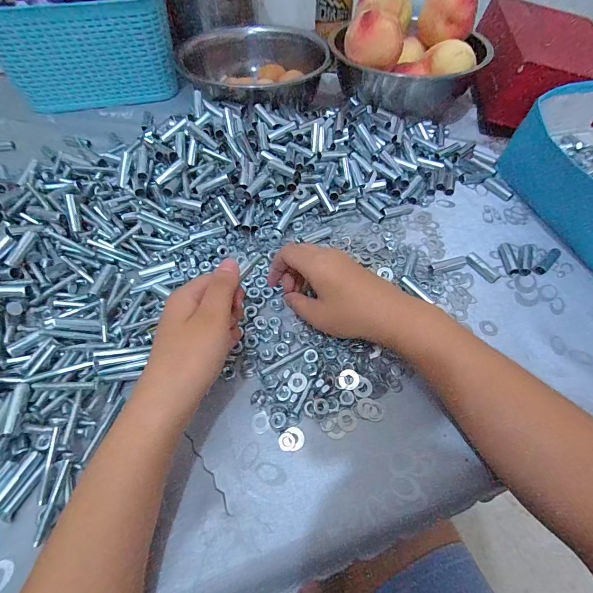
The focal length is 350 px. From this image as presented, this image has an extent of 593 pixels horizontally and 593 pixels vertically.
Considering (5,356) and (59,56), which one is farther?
(59,56)

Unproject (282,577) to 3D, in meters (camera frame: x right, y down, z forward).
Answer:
(-0.010, 0.187, 0.232)

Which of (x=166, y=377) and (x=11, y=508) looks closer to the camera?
(x=166, y=377)

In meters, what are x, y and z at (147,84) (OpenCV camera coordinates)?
(-0.241, -0.343, 0.562)

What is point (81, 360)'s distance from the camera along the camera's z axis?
0.991 feet

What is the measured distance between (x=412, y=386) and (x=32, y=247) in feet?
1.256

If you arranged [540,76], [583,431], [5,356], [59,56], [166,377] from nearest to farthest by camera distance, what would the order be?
[166,377] → [583,431] → [5,356] → [540,76] → [59,56]

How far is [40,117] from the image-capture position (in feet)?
1.807

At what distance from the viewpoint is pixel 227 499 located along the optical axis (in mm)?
249

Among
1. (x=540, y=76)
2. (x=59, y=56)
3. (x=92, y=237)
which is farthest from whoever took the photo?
(x=59, y=56)

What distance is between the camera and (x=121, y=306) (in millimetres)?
339

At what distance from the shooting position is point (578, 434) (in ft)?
0.763

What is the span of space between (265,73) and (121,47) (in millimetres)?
216

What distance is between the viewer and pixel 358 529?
9.57 inches

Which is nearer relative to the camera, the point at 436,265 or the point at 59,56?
the point at 436,265

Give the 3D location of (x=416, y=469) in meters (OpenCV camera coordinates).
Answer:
(0.089, 0.129, 0.260)

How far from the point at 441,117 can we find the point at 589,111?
18.6 cm

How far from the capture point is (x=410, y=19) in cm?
52.9

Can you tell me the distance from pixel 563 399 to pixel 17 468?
39.8 cm

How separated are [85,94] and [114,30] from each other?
4.43 inches

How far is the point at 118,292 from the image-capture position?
0.347m

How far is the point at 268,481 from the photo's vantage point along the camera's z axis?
0.839 ft

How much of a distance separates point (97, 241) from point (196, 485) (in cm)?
26.2
